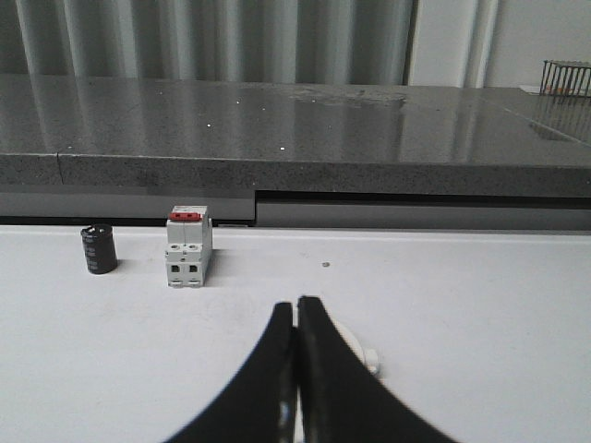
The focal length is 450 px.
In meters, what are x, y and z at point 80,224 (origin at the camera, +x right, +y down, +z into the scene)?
(-0.273, 0.018, 0.591)

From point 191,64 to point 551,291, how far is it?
85.3cm

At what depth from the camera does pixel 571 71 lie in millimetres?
1036

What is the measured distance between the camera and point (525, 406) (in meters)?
0.339

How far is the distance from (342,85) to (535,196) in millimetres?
577

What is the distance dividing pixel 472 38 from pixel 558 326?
81.6 centimetres

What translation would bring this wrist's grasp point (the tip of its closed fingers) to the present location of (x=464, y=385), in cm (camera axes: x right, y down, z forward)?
(13.1, 10.4, 24.0)

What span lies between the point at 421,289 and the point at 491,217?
19.2cm

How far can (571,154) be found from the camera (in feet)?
1.947

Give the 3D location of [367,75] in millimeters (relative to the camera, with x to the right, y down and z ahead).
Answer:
(178, -320, 1075)

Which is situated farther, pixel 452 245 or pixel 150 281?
pixel 452 245

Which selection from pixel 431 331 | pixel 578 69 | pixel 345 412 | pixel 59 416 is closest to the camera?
pixel 345 412

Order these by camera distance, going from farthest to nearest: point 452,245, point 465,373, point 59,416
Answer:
point 452,245
point 465,373
point 59,416

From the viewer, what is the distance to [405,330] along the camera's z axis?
1.358 feet

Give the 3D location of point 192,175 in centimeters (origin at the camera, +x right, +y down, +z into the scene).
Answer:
(-11.9, -4.2, 54.4)

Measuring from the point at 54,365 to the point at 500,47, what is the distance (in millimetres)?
1091

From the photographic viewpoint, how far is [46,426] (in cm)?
31.1

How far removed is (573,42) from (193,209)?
3.426 ft

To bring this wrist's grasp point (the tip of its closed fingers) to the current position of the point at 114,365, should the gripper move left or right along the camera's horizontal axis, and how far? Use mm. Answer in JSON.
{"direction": "left", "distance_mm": 145}

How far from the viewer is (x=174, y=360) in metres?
0.372

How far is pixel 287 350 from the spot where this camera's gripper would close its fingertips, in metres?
0.029

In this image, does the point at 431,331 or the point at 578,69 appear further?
the point at 578,69

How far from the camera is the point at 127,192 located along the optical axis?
0.566m

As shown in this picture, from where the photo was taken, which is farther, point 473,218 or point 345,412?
point 473,218

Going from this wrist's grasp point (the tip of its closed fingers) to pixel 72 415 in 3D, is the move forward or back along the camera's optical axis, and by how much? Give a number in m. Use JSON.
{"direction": "forward", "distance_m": 0.204}

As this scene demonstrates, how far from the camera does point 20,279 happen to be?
0.475 m

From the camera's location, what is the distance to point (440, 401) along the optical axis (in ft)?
1.122
